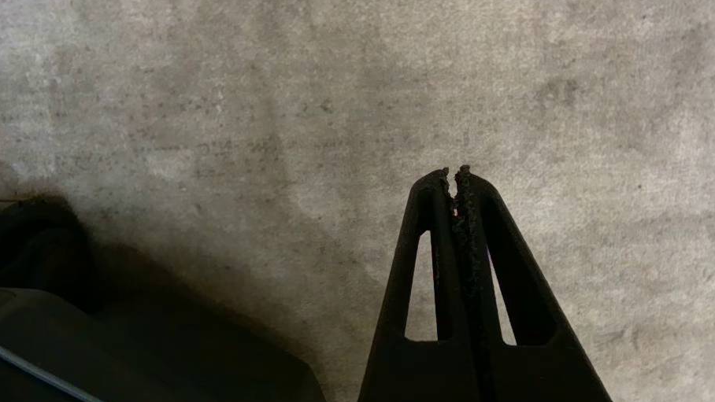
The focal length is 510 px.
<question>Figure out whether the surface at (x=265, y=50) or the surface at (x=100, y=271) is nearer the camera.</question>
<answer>surface at (x=265, y=50)</answer>
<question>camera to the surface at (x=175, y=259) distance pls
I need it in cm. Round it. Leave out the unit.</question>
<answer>48</answer>
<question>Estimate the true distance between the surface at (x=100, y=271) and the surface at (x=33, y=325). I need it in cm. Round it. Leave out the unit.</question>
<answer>22</answer>
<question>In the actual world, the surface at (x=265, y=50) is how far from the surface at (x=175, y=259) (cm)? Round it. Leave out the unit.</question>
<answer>21</answer>
